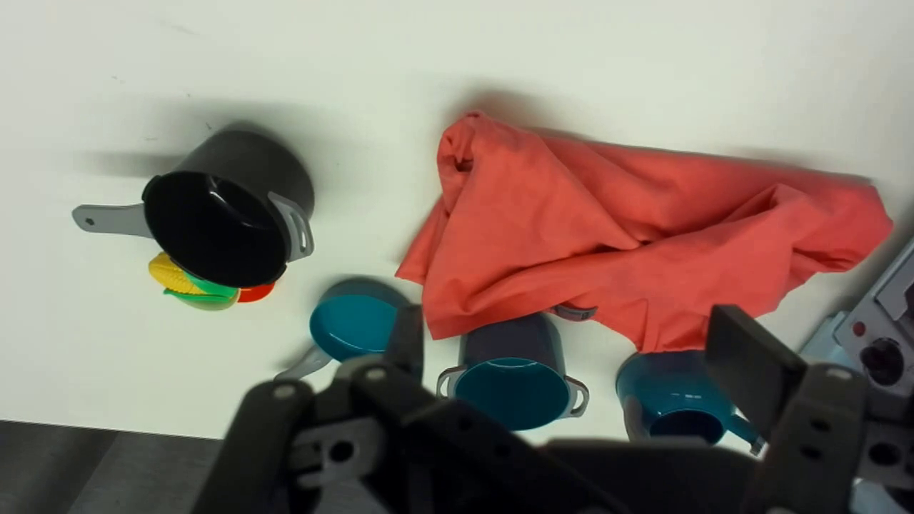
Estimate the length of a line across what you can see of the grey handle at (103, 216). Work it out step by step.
Real span ≈ 6.1 cm
Edges: (72, 213), (145, 220)
Span in the image = √((145 - 72)² + (220 - 213)²) = 73 px
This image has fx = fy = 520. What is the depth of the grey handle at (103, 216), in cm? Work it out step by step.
Depth = focal length × real span / span in the image = 520 × 6.1 / 73 = 43.5 cm
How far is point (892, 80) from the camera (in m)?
0.386
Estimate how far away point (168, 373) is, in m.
0.671
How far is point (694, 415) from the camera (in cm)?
56.3
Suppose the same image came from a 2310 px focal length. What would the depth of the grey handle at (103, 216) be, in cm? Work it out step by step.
Depth = focal length × real span / span in the image = 2310 × 6.1 / 73 = 193.0 cm
